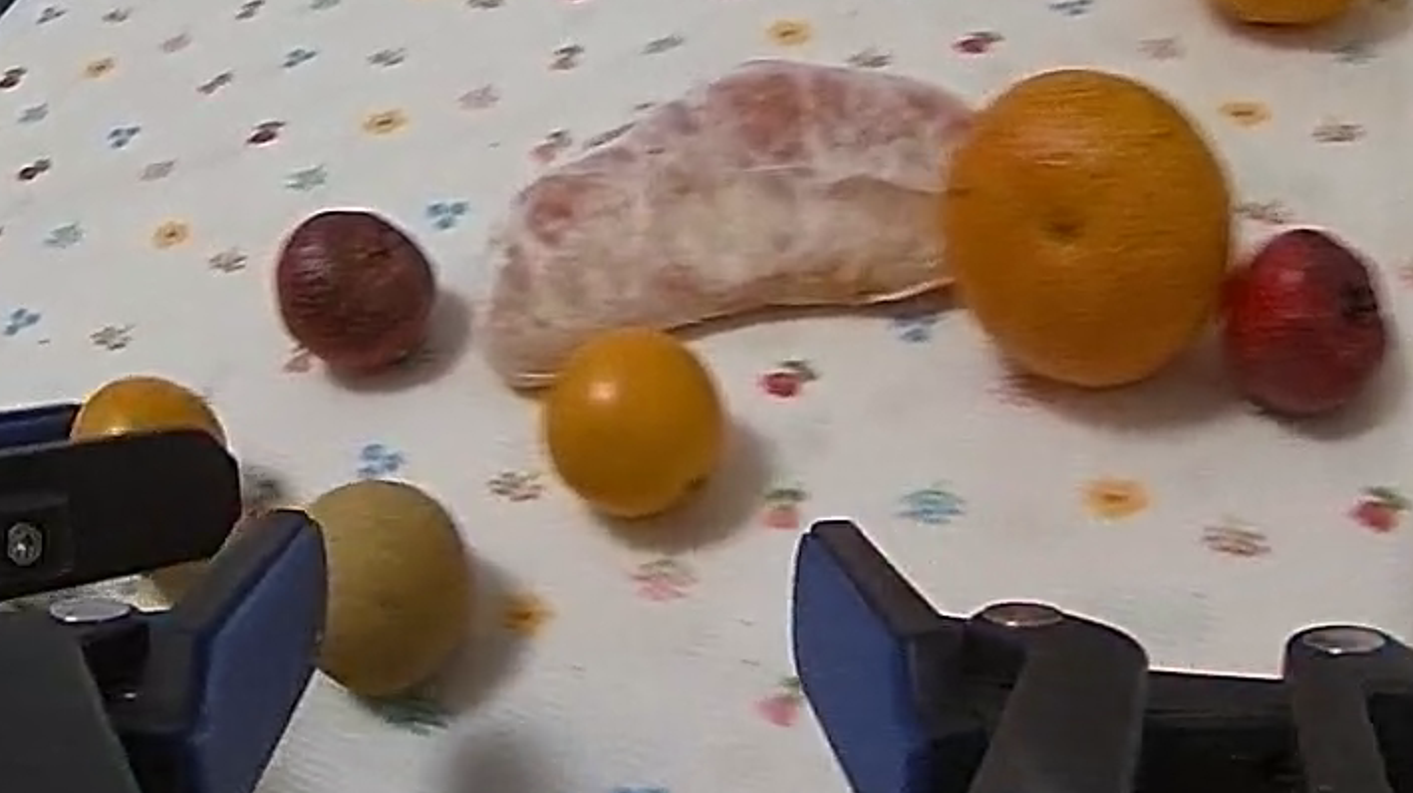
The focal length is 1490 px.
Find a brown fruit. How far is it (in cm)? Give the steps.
Pixel: (351, 281)
Edge pixels: (292, 229), (414, 350)
Size in the image = sqrt((414 - 292)**2 + (350 - 229)**2) = 172 px
Real size ~ 2.7 cm
Distance = focal length * real size / size in the image = 1490 * 2.7 / 172 = 23.4 cm
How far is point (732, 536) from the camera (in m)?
0.198
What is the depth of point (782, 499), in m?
0.201
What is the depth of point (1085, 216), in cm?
18.4
